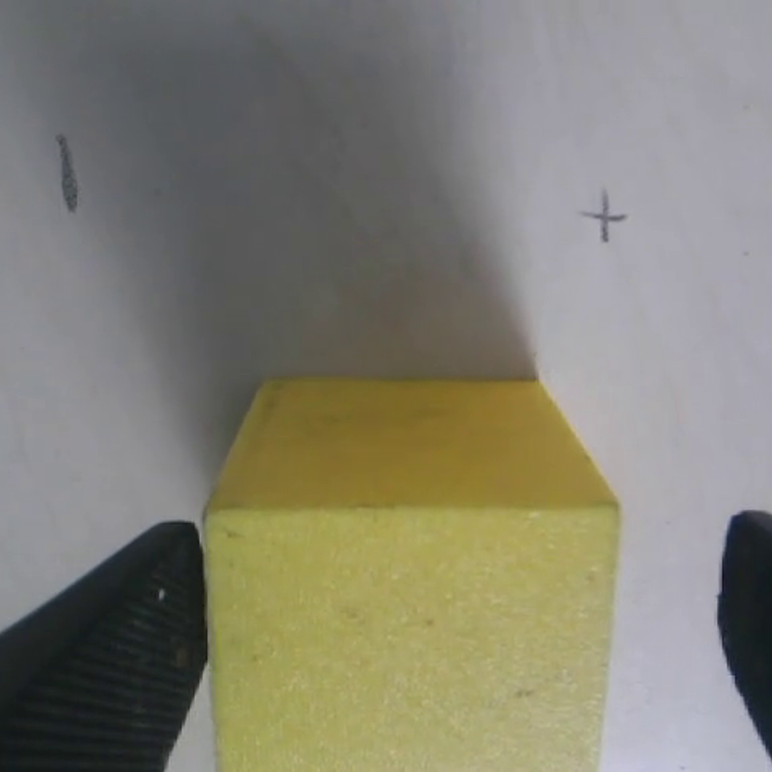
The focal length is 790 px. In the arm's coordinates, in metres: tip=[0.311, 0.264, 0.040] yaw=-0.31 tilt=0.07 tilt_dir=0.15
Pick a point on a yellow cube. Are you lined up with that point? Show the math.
Yellow cube: pixel (412, 620)
Spot straight below the gripper: (464, 577)
Offset right in the image ≈ -0.008 m
Offset up in the image ≈ -0.004 m
Image right, in the arm's axes = (cos(yaw), sin(yaw)) = (cos(-0.31), sin(-0.31)) = (0.952, -0.305)
Image up, in the arm's axes = (-sin(yaw), cos(yaw)) = (0.305, 0.952)
Move = offset right * image right + offset up * image up = -0.008 * (0.952, -0.305) + (-0.004) * (0.305, 0.952) = (-0.009, -0.001) m
Goal = tip + move = (0.311, 0.264) + (-0.009, -0.001) = (0.302, 0.263) m
Length of the move = sqrt((-0.009)^2 + (-0.001)^2) = 0.009 m
Lined up (within 0.02 m)? 0.009 < 0.02, so yes
